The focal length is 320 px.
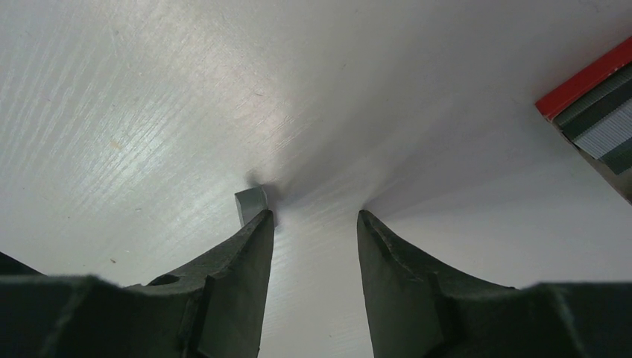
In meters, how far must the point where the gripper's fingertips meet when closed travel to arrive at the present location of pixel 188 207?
0.067

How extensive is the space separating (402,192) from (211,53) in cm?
9.3

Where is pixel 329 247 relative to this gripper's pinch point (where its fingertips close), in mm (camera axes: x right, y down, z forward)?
(7, 19, 20)

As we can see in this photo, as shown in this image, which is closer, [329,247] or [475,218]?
[475,218]

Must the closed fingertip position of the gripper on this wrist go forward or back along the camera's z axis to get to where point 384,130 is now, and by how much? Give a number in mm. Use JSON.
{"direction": "back", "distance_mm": 28}

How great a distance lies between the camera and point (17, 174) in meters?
0.168

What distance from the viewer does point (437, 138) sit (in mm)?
120

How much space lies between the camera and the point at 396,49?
10.3 centimetres

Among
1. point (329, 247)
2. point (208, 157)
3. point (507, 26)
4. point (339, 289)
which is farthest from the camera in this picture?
point (339, 289)

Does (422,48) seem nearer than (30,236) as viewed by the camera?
Yes

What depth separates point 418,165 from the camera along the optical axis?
129 millimetres

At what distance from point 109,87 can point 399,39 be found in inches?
4.44

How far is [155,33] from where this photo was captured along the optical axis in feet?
0.362

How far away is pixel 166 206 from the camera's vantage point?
16.7cm

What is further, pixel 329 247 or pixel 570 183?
pixel 329 247

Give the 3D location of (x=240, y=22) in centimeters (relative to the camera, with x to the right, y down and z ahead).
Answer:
(-2.6, -5.1, 10.4)

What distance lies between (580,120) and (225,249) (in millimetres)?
120

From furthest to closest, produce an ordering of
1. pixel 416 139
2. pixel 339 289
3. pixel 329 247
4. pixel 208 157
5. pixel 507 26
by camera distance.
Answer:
pixel 339 289, pixel 329 247, pixel 208 157, pixel 416 139, pixel 507 26

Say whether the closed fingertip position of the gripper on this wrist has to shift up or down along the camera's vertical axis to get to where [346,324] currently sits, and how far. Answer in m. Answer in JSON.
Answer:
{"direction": "down", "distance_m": 0.080}

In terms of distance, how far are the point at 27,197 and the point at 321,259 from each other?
0.169 meters

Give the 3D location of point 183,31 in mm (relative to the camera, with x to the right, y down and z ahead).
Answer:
(-46, -50, 109)

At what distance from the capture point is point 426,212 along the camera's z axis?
5.69 inches

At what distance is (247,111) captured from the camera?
12.5cm

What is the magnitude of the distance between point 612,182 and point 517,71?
0.175 ft

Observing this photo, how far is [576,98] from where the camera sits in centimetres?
10.0

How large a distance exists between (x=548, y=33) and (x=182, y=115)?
13.0cm

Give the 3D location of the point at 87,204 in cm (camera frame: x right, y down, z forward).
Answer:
(-12.8, 1.4, 17.5)
